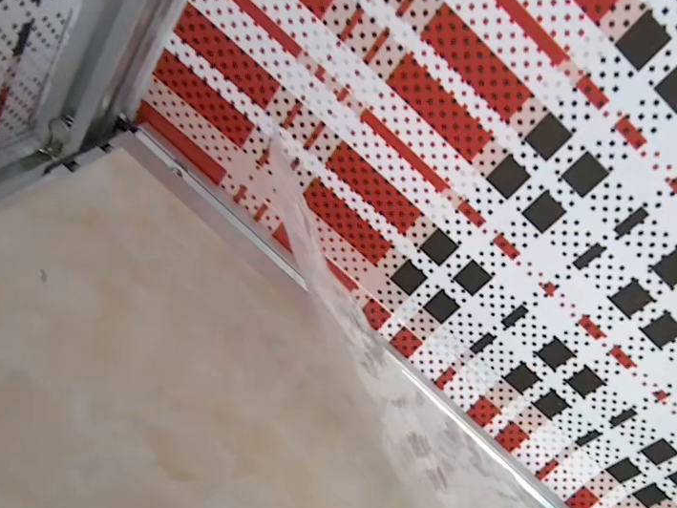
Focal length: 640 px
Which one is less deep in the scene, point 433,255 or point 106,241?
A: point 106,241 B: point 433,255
A: point 106,241

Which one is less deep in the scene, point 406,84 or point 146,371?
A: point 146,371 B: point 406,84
A: point 146,371

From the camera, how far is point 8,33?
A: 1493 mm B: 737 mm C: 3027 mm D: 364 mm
D: 364 mm

